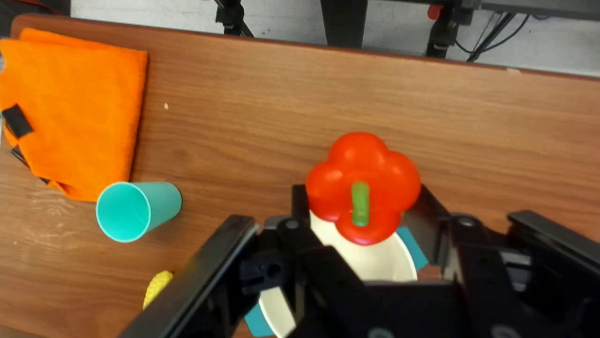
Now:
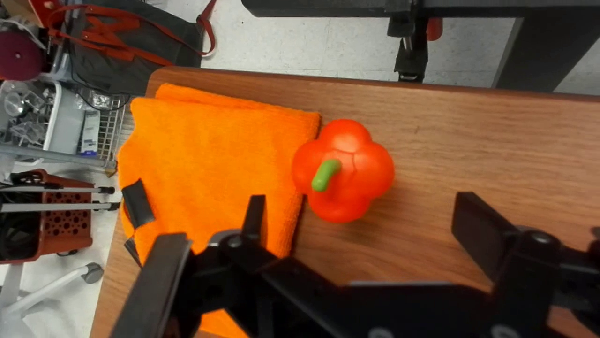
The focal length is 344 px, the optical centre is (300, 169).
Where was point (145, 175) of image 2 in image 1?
[20, 100]
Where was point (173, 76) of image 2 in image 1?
[33, 22]
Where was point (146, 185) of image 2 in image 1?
[22, 107]
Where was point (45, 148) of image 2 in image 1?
out of view
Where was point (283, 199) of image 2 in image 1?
[126, 109]
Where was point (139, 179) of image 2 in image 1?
[16, 103]
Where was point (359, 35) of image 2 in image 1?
out of view
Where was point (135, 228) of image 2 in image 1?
[17, 138]
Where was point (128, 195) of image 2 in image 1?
[7, 115]
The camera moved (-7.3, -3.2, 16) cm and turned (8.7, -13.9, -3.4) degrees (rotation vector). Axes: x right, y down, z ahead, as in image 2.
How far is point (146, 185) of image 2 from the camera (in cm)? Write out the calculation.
In image 1: (22, 107)
Lens distortion: small
With the camera's turn undone = (22, 107) rotated by (-8.7, 13.9, 3.4) degrees = (144, 153)
Shift in y = 153 - 185 = -32 px
Pixels from centre = 153 - 169 = -16 px
Depth = (focal length * move down - pixels from centre * move ahead) / shift = (344 * (-3.2) - (-16) * 16) / (-32) = (-1100.8 - (-256)) / (-32) = -844.8 / (-32) = 26.4 cm
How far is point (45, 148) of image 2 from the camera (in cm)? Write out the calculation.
In image 1: out of view, so can't triangulate
Depth ~ 115.7 cm
